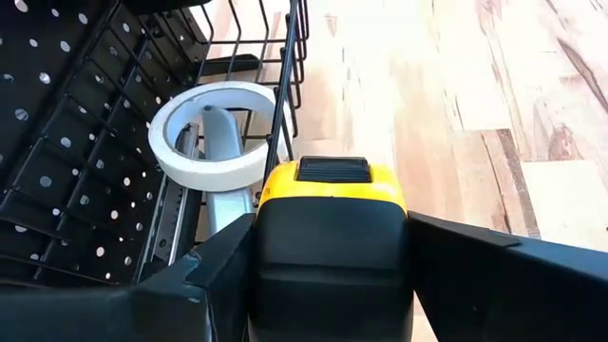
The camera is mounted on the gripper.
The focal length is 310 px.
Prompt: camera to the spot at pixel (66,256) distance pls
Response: 17.7 cm

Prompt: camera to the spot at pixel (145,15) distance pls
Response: 24.1 cm

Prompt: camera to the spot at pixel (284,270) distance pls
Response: 8.6 cm

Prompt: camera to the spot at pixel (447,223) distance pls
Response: 8.7 cm

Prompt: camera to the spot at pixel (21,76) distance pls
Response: 15.9 cm

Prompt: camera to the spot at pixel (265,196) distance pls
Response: 10.2 cm

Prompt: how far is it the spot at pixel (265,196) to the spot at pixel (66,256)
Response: 15.2 cm

